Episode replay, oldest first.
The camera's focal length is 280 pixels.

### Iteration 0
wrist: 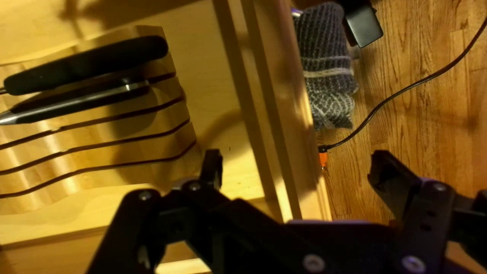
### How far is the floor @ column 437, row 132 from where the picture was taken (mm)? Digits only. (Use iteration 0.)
1024

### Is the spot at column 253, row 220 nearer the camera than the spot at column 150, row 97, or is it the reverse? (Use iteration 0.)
spot at column 253, row 220


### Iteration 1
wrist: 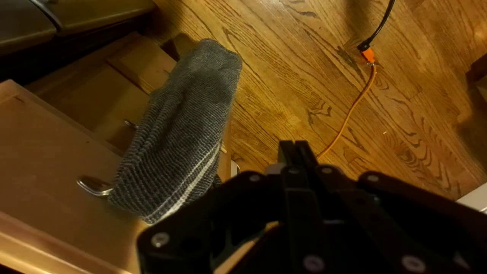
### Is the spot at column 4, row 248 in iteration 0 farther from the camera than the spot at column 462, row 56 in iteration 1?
no


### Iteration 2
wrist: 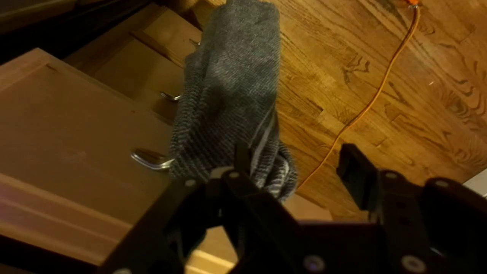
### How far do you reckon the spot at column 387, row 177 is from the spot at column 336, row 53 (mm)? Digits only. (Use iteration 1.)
969


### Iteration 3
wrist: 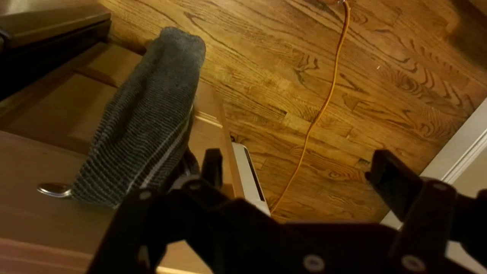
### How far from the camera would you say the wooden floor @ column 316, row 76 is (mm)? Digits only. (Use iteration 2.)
1020

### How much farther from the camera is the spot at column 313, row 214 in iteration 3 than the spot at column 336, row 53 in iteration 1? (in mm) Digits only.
432

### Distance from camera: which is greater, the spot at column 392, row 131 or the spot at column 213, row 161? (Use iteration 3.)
spot at column 392, row 131

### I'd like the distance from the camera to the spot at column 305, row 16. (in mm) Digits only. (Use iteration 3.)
986

